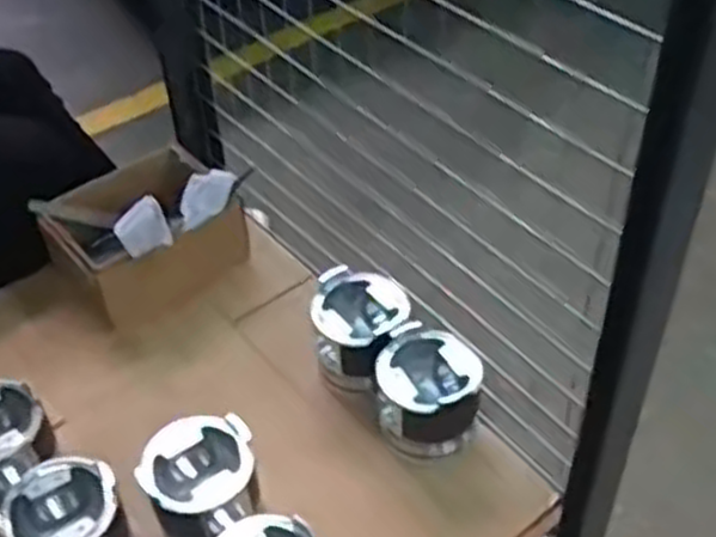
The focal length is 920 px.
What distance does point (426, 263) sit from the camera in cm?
158.2

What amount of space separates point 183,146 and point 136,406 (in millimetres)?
357

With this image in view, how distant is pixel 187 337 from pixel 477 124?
4.140 feet

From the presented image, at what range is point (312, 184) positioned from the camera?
1.50 meters

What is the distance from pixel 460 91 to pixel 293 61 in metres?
0.41

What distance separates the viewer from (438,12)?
2.19 meters

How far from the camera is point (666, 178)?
0.56 m

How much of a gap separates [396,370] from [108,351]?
1.151 ft

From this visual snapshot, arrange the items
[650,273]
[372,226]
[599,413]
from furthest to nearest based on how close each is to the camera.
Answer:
[372,226]
[599,413]
[650,273]

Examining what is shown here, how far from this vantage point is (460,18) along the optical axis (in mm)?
2159

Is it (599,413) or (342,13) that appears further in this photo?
(342,13)

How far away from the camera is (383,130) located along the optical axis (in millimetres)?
2199

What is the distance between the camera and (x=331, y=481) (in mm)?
915

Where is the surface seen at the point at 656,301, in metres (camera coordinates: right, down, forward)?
(0.208, 0.023, 0.643)

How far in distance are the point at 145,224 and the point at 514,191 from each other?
120.7 centimetres

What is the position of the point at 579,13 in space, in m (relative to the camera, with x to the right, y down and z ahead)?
(0.527, -0.607, 2.221)

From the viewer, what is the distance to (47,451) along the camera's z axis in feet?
2.81

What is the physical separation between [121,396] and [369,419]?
10.98 inches

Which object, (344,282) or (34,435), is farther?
(344,282)

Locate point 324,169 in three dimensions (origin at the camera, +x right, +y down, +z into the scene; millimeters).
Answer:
(-56, -165, 1546)

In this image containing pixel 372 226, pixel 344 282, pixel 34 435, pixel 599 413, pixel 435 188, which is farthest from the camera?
pixel 435 188

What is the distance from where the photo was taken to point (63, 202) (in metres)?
1.10

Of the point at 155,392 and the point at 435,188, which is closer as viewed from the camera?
the point at 155,392
